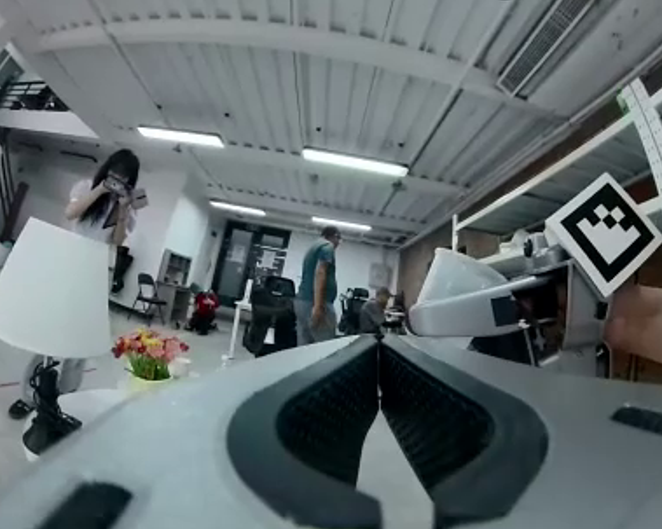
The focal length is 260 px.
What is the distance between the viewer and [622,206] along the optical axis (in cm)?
11.2

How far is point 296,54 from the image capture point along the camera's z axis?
1.931 metres

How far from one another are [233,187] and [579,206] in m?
6.118

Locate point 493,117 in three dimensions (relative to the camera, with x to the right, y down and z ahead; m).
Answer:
(1.719, -1.535, 2.182)

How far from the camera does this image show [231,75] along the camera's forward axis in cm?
232.3

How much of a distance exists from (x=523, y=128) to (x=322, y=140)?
2.552 metres

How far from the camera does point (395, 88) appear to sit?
213.4 centimetres

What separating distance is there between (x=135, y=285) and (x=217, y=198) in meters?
2.450

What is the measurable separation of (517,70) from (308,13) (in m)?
1.702

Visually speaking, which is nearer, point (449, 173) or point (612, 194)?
point (612, 194)

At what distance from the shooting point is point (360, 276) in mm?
5567

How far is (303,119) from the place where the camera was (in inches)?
114.18

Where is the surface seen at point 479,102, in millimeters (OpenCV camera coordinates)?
(1459, -1595, 2027)

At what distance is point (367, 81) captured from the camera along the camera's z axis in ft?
6.967

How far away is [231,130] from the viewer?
3.380 metres

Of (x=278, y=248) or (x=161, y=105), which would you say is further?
(x=278, y=248)

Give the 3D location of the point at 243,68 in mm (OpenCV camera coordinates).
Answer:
(-970, -1924, 2207)

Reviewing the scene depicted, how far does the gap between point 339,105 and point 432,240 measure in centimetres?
322.7

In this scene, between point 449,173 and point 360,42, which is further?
point 449,173

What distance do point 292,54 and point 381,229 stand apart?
395.6 centimetres

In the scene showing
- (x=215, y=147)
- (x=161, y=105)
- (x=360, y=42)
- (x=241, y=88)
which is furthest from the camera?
(x=215, y=147)

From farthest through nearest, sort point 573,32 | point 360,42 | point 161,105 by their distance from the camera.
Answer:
point 161,105, point 360,42, point 573,32

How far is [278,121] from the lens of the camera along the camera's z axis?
3.038 metres
